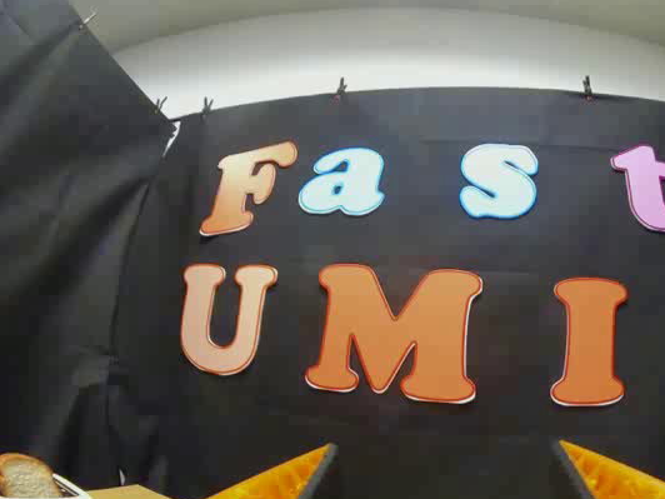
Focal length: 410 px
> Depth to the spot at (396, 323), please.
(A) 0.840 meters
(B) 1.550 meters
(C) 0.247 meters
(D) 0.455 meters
A
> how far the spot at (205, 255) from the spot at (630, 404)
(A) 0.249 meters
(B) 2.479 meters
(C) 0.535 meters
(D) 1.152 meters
D
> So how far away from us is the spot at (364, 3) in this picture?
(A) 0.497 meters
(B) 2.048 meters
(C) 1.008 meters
B
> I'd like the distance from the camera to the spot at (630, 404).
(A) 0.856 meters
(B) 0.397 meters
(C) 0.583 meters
C
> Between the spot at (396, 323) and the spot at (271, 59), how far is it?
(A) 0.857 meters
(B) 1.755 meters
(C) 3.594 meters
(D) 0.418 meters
B
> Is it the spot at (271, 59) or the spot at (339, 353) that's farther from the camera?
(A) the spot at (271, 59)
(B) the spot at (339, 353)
A
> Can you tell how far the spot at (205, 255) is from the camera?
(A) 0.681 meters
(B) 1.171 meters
B
